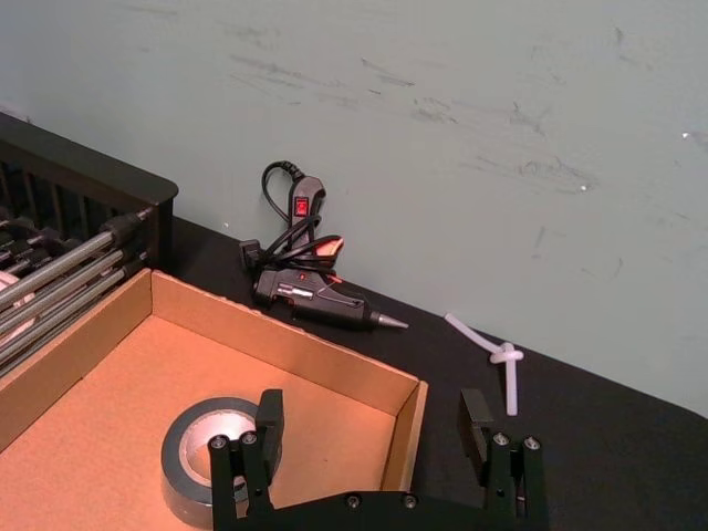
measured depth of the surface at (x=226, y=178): 38.2 cm
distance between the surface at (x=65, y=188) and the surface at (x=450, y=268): 29.2 cm
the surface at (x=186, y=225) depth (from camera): 41.5 cm
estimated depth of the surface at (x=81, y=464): 22.3 cm
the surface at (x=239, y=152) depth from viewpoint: 36.3 cm
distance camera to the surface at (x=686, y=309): 33.0 cm
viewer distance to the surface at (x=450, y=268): 36.5 cm
